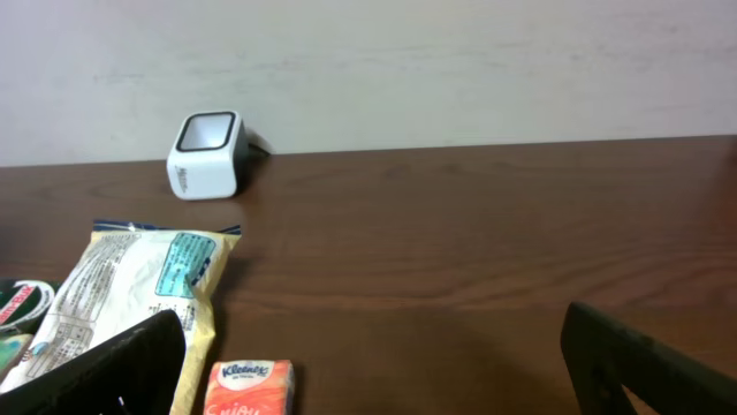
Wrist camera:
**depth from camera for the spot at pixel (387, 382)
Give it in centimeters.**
The spot at pixel (387, 382) sits about 26.0 centimeters away.

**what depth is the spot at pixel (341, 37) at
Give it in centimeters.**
Looks like 52.6 centimeters.

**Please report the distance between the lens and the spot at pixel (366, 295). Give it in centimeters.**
Around 33.4 centimeters.

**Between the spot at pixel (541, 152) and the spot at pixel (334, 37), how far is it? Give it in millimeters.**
Just about 349 millimeters.

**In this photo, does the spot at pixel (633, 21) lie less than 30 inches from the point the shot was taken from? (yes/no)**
Yes.

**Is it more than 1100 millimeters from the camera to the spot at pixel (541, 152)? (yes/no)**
No.

